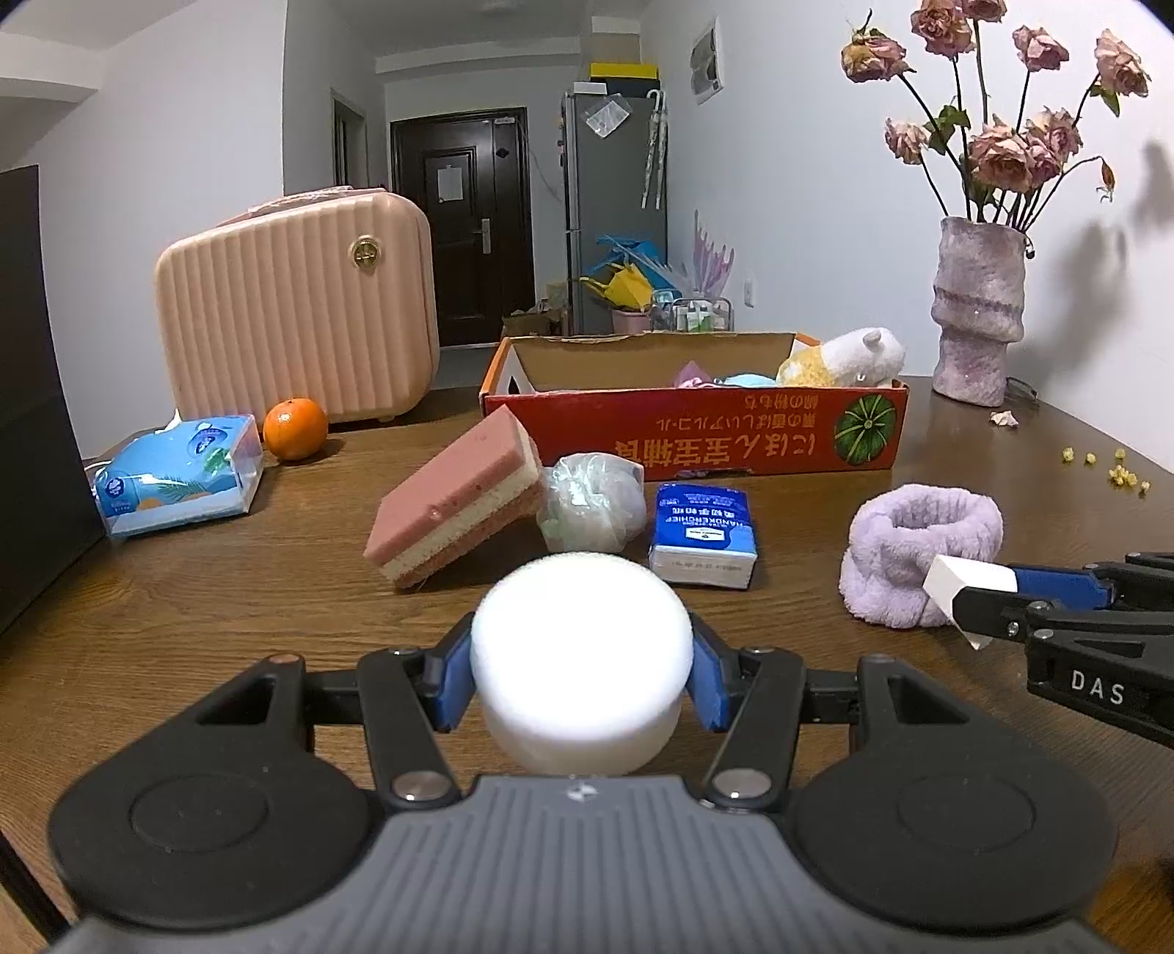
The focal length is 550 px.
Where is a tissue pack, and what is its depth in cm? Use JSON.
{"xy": [193, 472], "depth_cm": 33.8}
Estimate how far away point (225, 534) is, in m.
0.343
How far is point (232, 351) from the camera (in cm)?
47.1
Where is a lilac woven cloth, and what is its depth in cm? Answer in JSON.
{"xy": [874, 564], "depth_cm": 23.8}
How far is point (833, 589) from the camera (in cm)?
27.2
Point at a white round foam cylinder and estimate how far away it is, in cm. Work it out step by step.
Position in the image: (580, 641)
Edge pixels: (472, 663), (691, 663)
Span in the image = 691 - 472 = 219 px
True span ~ 5.2 cm
Distance from the camera = focal length * true span / span in the image = 550 * 5.2 / 219 = 13.1 cm
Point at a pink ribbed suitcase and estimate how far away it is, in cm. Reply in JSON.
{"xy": [307, 296], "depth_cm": 46.2}
